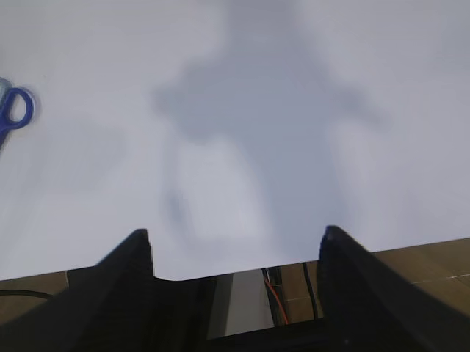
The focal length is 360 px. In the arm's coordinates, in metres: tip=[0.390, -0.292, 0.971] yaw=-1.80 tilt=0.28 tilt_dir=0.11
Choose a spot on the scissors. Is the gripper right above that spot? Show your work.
Scissors: at (9, 93)
Spot straight below the gripper: (249, 158)
Error right in the picture ≈ -0.201 m
Error up in the picture ≈ 0.054 m
Picture right, in the arm's axes = (cos(yaw), sin(yaw)) = (cos(-1.80), sin(-1.80)) = (-0.227, -0.974)
Picture up, in the arm's axes = (-sin(yaw), cos(yaw)) = (0.974, -0.227)
Move = error right · picture right + error up · picture up = -0.201 · (-0.227, -0.974) + 0.054 · (0.974, -0.227) = (0.098, 0.184) m
New position = tip + move = (0.390, -0.292) + (0.098, 0.184) = (0.488, -0.108) m
Distance to move = √(0.098² + 0.184²) = 0.208 m
Lined up (within 0.02 m)? 0.208 ≥ 0.02, so no
